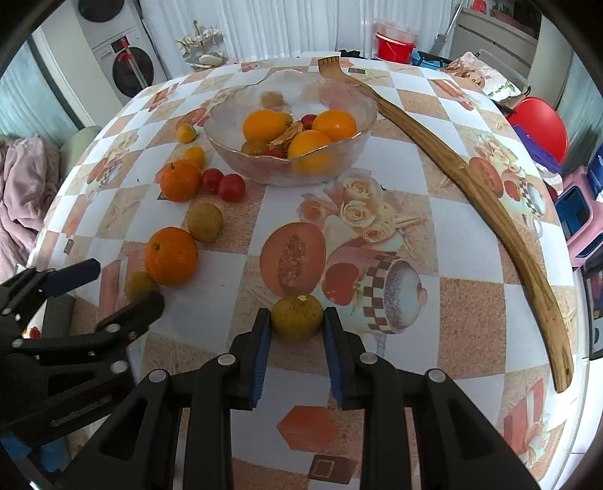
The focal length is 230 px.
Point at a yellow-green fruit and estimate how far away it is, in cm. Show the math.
Pixel: (297, 316)
Endpoints: (271, 320), (322, 316)
Size in pixels = √((322 − 271)² + (320 − 316)²) = 51 px
Physical size ≈ 2.4 cm
Distance from the camera = focal length × physical size / size in pixels = 230 × 2.4 / 51 = 10.8 cm
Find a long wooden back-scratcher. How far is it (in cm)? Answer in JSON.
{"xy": [471, 181], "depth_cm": 14.5}
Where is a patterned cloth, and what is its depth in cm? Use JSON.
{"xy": [433, 234], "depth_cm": 14.2}
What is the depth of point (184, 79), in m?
0.328
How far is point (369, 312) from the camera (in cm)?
12.8
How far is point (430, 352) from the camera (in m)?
0.112
